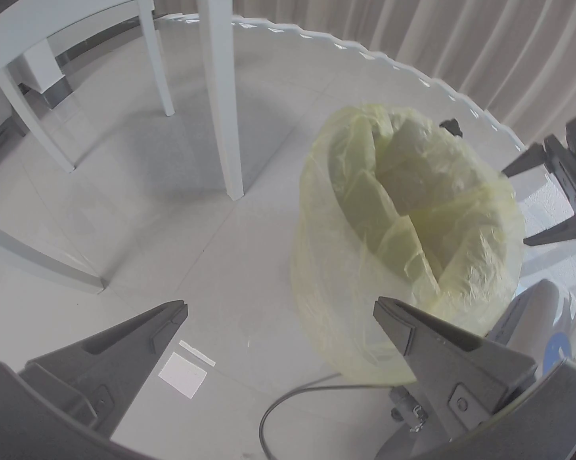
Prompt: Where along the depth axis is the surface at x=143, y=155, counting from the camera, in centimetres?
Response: approx. 42.6 centimetres

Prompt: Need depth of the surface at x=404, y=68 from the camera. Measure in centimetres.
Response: approx. 88.8 centimetres

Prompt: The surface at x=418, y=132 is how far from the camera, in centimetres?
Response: approx. 22.0 centimetres

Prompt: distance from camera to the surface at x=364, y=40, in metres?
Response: approx. 0.856 metres

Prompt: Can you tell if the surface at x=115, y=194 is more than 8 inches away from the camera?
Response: yes

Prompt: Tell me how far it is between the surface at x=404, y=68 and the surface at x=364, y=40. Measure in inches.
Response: approx. 11.2 inches

